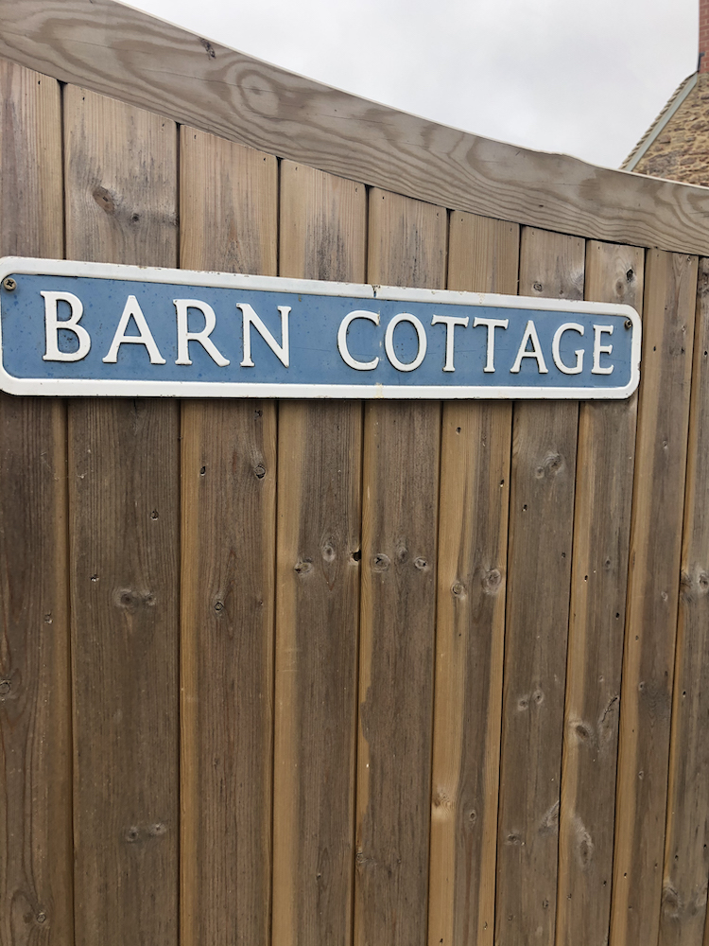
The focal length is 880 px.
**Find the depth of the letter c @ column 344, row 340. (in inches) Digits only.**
43.2

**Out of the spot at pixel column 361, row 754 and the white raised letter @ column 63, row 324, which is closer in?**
white raised letter @ column 63, row 324

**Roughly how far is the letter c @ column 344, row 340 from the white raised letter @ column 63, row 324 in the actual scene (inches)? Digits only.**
13.1

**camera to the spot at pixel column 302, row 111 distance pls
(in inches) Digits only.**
42.2

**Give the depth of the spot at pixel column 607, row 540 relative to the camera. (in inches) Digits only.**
52.8

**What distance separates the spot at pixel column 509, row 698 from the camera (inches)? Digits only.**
50.5

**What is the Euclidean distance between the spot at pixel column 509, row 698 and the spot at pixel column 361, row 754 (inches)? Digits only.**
9.4

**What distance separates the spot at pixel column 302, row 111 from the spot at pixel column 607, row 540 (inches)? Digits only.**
29.6

